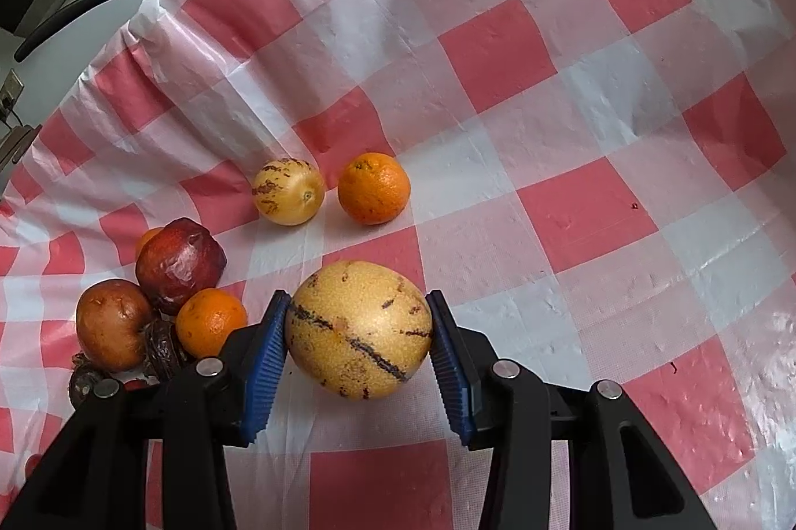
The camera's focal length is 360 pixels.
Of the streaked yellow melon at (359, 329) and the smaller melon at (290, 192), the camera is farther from the smaller melon.
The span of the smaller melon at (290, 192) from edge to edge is 4.6 centimetres.
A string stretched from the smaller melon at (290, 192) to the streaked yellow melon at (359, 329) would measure 13.2 centimetres.
